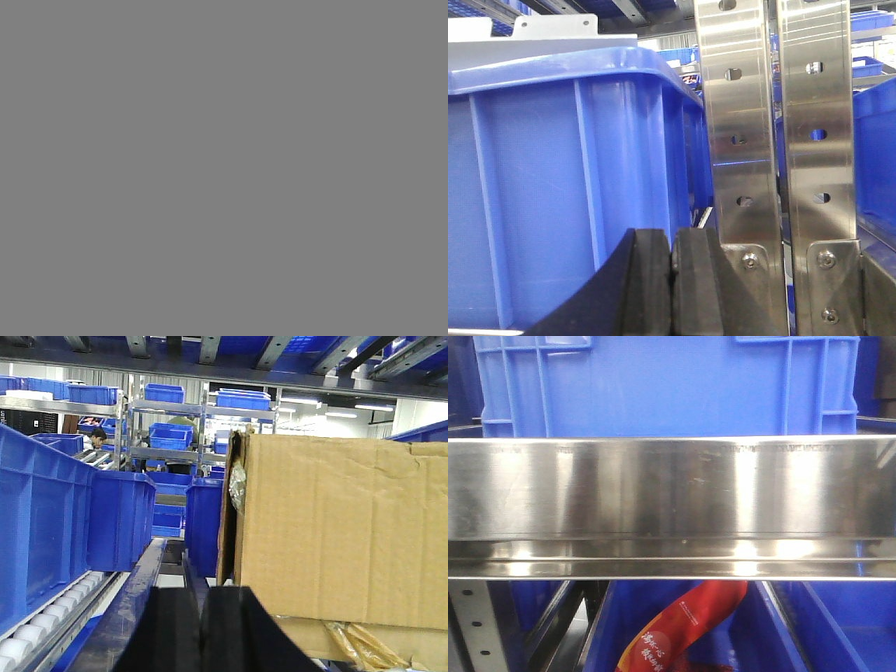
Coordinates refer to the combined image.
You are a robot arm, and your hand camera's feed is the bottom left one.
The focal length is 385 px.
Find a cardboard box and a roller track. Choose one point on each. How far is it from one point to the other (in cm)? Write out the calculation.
Cardboard box: at (339, 531), depth ≈ 34.2 cm
Roller track: at (21, 640), depth ≈ 33.8 cm
Difference across the image ≈ 29.4 cm
Depth difference = 34.2 − 33.8 = 0.4 cm
Distance = √(difference across the image² + depth difference²) = √(29.4² + 0.4²) = 29.4 cm
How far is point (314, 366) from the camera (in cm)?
96.3
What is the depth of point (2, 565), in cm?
32.7
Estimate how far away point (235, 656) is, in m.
0.081
